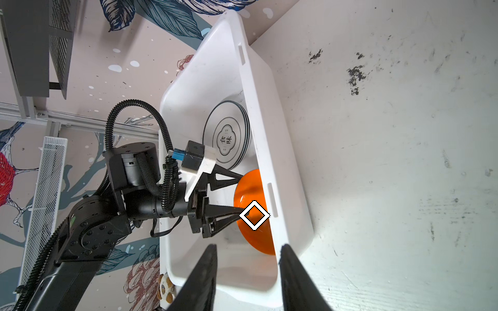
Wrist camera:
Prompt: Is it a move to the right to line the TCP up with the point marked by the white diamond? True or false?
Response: True.

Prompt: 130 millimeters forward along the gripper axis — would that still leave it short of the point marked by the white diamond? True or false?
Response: True.

